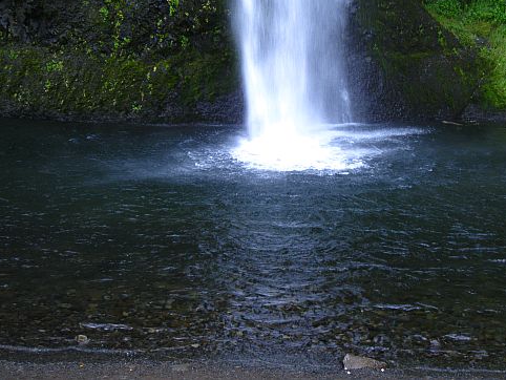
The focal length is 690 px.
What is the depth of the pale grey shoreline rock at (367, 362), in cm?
447.3
